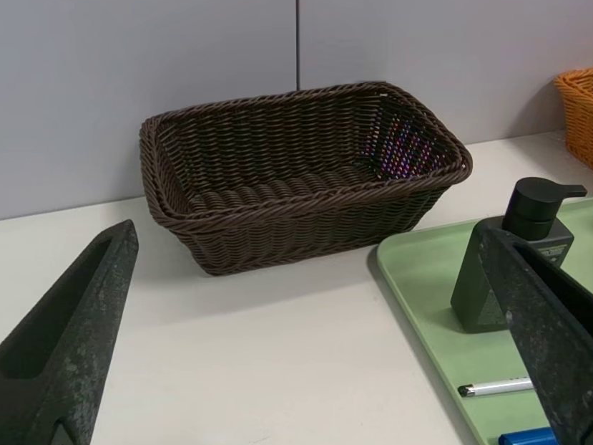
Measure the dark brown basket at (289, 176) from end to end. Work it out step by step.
Actual span ~ 29.4 cm
Endpoints: (147, 201), (461, 143)
Apparent span = sqrt((461 - 147)**2 + (201 - 143)**2) = 319 px
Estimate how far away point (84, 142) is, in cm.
50.8
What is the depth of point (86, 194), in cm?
55.1
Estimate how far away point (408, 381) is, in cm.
36.3
